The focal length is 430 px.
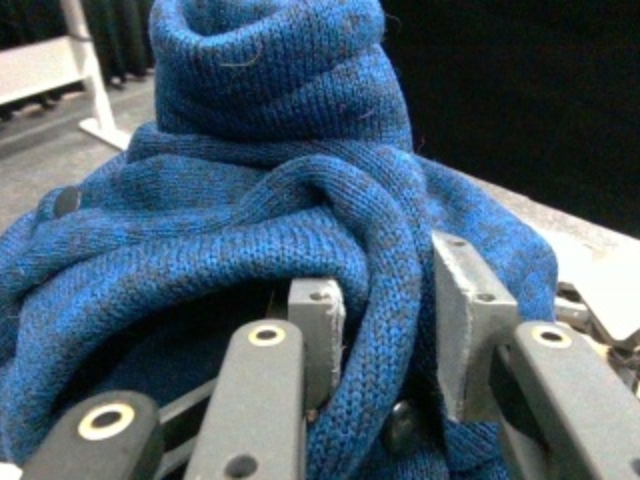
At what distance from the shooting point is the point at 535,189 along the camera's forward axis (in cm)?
96.7

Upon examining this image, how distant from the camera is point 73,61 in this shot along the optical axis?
167.8 centimetres

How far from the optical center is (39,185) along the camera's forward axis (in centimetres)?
156.4

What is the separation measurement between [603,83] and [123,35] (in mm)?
2136

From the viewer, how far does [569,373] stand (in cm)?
6.0

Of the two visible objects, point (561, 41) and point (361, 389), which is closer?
point (361, 389)

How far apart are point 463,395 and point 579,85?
965 mm

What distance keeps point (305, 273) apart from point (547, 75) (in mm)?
978

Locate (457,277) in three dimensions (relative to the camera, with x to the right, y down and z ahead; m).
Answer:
(0.027, 0.007, 0.083)

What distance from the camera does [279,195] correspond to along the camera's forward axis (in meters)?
0.10

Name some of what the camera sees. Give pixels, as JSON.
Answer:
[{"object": "blue knit sweater", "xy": [261, 189]}]

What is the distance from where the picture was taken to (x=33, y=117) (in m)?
1.91

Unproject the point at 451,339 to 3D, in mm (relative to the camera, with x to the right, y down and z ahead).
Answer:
(26, 19, 84)

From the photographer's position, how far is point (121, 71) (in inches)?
86.53

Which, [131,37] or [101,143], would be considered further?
[131,37]

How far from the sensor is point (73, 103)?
202.8 centimetres
